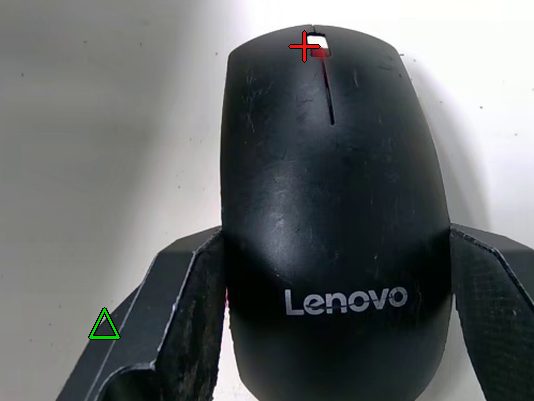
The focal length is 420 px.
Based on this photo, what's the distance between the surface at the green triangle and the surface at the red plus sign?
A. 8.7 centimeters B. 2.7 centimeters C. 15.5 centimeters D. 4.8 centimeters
A.
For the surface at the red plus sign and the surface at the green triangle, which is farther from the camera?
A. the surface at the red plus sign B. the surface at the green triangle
A.
